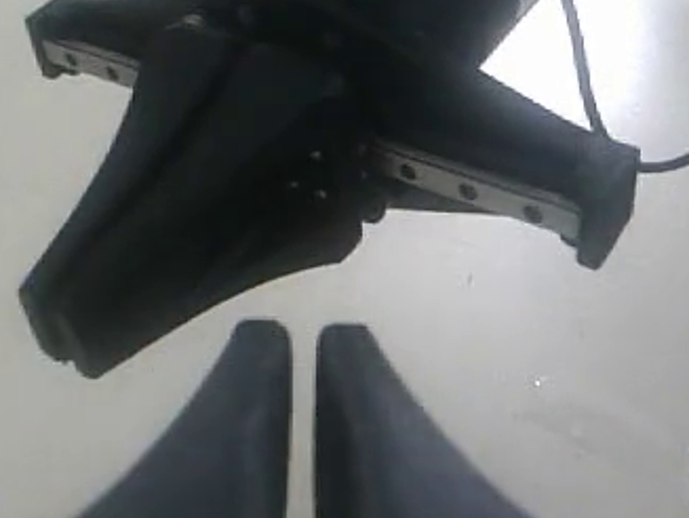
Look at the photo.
1. In this picture, how far from the camera is point (428, 255)?
(A) 906 mm
(B) 137 mm
(C) 258 mm
(D) 483 mm
(D)
2. In this picture, how far from the camera is point (426, 470)?
(A) 152 mm
(B) 83 mm
(B)
3. In this picture, how far from the camera is point (32, 495)?
(A) 240 mm
(B) 376 mm
(B)
4. In this picture, how far from the camera is point (485, 127)?
(A) 208 mm
(B) 340 mm
(A)
5. In this picture, how far from the camera is point (87, 413)?
(A) 404 mm
(B) 715 mm
(A)
6. In this picture, how far from the camera is point (348, 209)?
(A) 233 mm
(B) 1091 mm
(C) 390 mm
(D) 653 mm
(A)
7. What's the distance from my viewpoint to point (612, 125)?
(A) 574 mm
(B) 277 mm
(C) 134 mm
(A)
